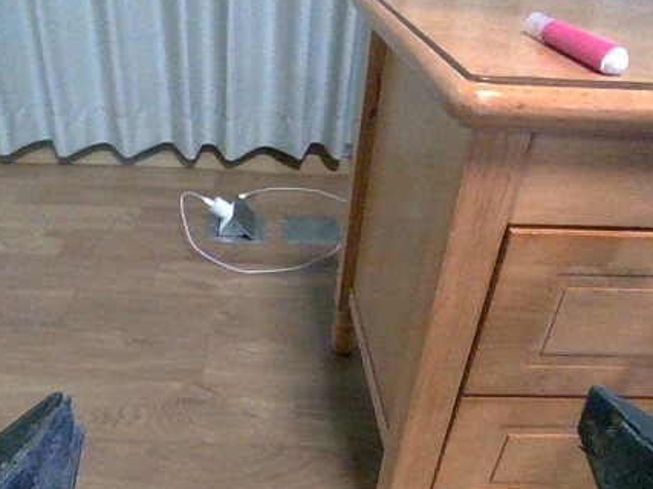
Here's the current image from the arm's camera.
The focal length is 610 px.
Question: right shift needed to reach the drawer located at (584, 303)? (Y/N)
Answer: Y.

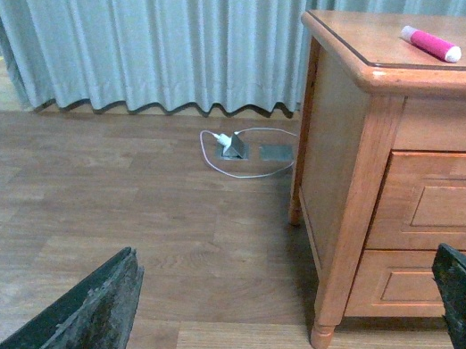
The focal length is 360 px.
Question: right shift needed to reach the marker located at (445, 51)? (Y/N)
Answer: Y.

